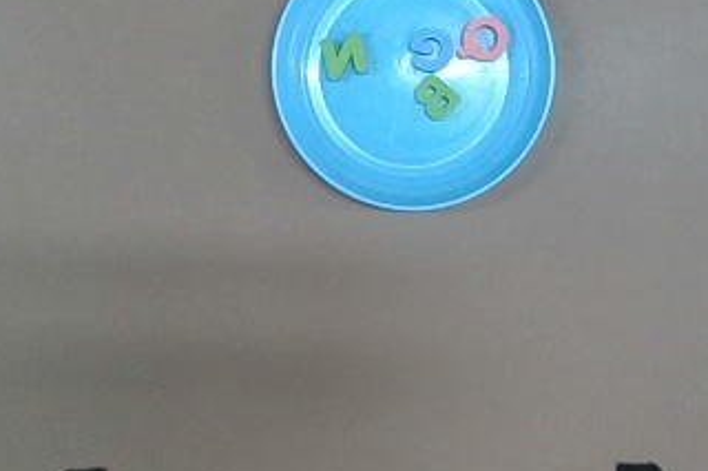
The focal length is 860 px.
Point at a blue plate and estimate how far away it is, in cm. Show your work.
Location: (410, 56)
Edge pixels: (273, 68), (554, 68)
Apparent span = 554 - 273 = 281 px
Physical span ≈ 19.8 cm
Distance from the camera = focal length · physical span / apparent span = 860 · 19.8 / 281 = 60.6 cm
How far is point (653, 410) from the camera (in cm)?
62.8
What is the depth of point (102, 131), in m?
0.628
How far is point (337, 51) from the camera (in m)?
0.616
